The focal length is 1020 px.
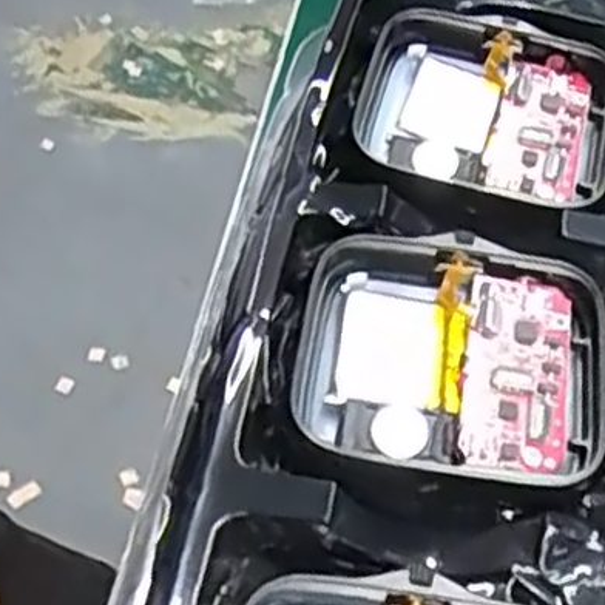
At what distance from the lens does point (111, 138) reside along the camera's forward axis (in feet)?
4.048

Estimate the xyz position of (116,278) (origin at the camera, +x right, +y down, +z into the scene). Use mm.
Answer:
(-210, -28, 1170)

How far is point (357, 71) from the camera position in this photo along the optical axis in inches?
7.18

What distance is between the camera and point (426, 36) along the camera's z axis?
0.590 feet

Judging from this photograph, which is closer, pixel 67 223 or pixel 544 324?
pixel 544 324

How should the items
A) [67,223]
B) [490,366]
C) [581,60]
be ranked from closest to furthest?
[490,366]
[581,60]
[67,223]

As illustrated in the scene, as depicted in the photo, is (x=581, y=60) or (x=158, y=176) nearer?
(x=581, y=60)

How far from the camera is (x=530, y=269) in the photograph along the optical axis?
5.91 inches

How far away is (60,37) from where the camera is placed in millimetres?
1322

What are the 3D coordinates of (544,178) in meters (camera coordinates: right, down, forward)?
(0.040, -0.020, 0.165)

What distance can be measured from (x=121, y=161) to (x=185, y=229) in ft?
0.403

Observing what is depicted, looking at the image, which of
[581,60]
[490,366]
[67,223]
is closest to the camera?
[490,366]

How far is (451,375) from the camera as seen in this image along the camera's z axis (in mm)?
144

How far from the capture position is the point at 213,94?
4.183 feet

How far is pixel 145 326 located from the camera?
1.151 metres

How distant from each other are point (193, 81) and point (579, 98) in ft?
3.798

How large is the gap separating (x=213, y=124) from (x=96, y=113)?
5.73 inches

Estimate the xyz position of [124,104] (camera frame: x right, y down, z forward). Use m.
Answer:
(-0.220, -0.245, 1.262)

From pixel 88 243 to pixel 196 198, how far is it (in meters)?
0.133

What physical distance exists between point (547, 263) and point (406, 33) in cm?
5.4

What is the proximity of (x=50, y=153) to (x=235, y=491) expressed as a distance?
1.148 meters

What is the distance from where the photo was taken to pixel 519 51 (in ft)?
0.581
